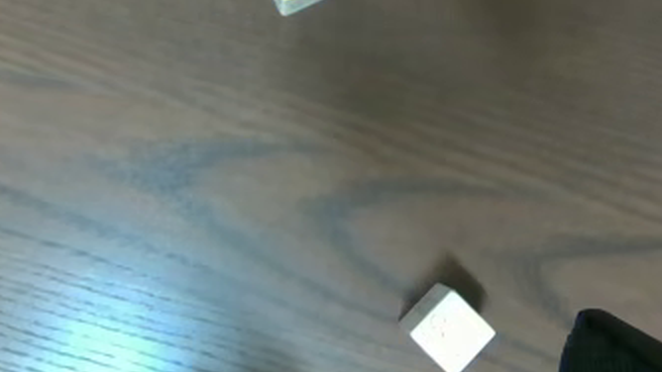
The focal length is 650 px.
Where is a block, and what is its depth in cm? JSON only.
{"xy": [442, 323], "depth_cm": 31.1}
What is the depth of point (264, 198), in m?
0.349
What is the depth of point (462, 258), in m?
0.344
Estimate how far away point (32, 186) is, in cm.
35.0
